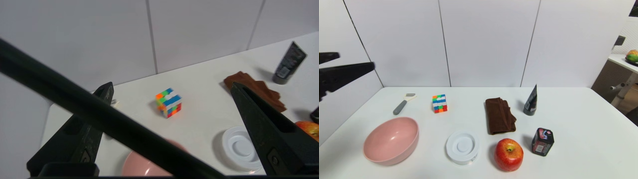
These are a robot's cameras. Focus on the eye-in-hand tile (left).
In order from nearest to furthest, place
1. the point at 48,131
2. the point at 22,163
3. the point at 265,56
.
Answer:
the point at 22,163
the point at 48,131
the point at 265,56

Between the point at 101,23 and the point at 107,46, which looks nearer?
the point at 101,23

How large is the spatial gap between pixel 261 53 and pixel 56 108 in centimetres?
80.7

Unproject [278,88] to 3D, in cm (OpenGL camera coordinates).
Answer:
(38.3, 0.5, -51.2)

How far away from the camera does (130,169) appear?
13.54 inches

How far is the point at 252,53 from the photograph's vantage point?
0.651 m

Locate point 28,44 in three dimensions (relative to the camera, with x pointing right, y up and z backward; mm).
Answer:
(-351, 124, -425)

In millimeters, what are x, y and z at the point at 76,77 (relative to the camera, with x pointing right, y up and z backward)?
(-278, 44, -540)

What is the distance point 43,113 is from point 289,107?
0.768m

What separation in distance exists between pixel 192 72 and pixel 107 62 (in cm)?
31.2

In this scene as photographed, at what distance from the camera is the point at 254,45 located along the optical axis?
675 mm

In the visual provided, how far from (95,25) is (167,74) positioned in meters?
0.298

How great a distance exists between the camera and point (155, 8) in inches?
17.99

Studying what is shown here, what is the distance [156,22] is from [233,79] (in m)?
0.304

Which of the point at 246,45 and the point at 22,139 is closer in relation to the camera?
the point at 22,139

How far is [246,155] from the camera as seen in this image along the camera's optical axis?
367 millimetres

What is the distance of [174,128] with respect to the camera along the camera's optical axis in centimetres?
45.8

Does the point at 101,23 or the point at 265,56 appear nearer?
the point at 101,23

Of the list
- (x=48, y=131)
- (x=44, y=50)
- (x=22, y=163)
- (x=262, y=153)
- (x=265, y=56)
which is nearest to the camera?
(x=262, y=153)

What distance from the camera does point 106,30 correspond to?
1.507 ft

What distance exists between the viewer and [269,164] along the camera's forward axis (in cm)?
8.1

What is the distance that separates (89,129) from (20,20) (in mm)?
471

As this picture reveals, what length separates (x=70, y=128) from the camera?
0.077 metres
